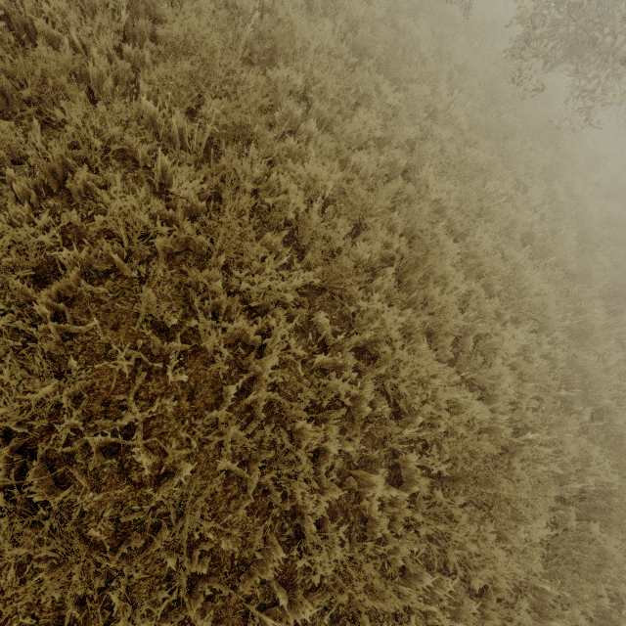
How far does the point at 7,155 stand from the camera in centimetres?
277

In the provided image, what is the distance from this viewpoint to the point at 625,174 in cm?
1096

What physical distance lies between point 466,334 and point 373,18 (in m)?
6.95

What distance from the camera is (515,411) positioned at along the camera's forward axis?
13.9 feet

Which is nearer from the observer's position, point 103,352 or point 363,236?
point 103,352

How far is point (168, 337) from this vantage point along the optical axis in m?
2.86

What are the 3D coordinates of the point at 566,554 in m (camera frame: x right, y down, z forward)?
(3.08, 2.93, 3.80)

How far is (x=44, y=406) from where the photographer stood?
7.10 ft

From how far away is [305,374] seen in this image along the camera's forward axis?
3.34 meters

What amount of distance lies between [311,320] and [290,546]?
2.13m

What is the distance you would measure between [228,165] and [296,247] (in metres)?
1.18

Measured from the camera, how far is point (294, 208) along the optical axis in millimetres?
3602

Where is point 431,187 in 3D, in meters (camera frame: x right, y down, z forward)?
(1.78, -1.88, 4.68)

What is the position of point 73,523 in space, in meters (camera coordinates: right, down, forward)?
(-1.65, 1.46, 2.16)

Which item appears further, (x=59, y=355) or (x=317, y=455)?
(x=317, y=455)

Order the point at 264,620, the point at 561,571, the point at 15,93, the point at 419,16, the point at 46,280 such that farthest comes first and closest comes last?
the point at 419,16 > the point at 561,571 > the point at 15,93 > the point at 46,280 > the point at 264,620

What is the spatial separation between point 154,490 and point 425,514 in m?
2.75

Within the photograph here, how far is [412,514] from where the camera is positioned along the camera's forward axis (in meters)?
3.00

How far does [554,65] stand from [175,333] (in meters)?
10.2

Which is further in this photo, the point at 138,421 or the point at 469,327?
the point at 469,327

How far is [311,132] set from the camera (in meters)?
4.49

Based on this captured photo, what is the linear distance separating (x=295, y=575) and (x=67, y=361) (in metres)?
2.57

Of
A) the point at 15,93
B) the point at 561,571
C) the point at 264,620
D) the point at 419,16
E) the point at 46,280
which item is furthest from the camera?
the point at 419,16
